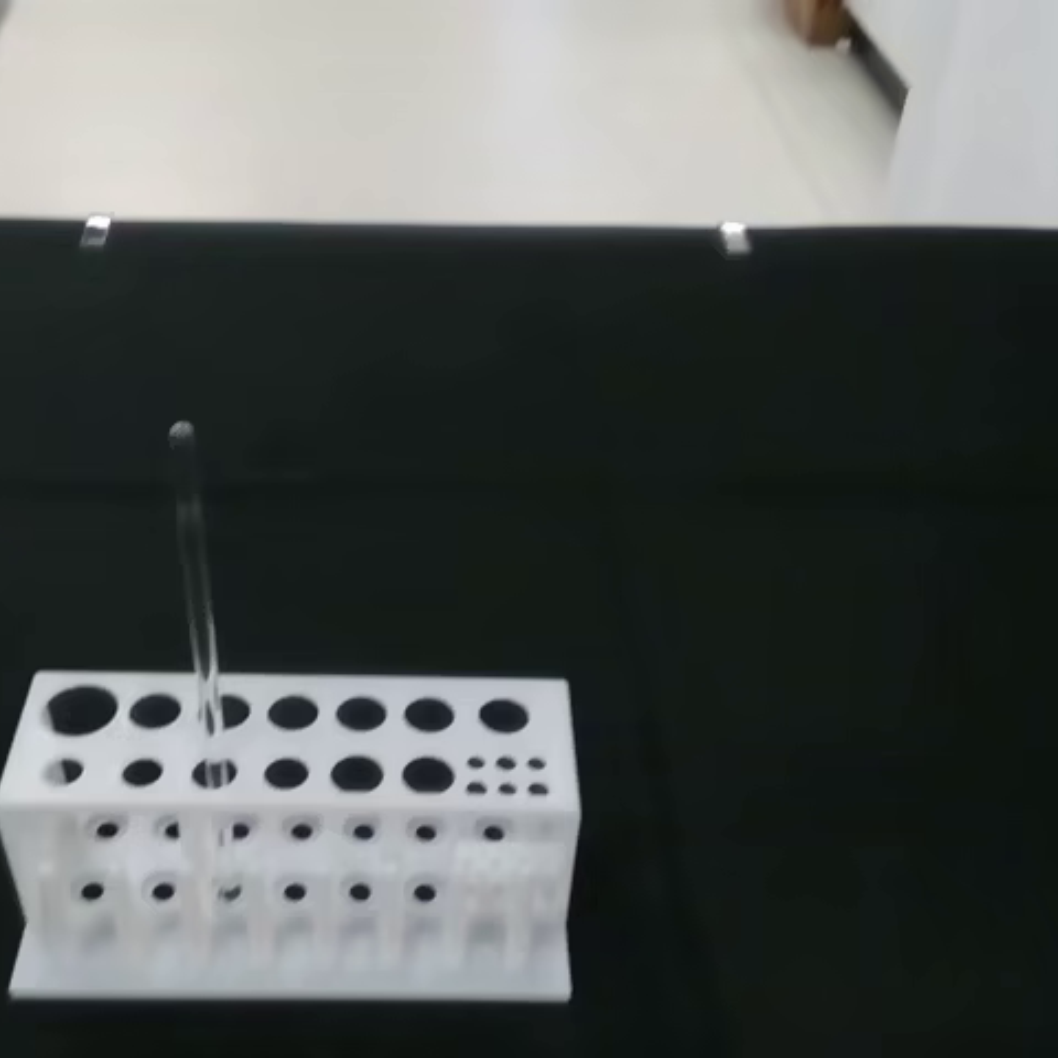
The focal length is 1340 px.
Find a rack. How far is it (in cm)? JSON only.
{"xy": [305, 887], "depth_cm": 59.2}
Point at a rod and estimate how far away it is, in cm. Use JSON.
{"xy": [197, 585], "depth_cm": 49.8}
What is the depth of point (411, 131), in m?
2.886
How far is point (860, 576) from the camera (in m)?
0.774
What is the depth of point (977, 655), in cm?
73.0
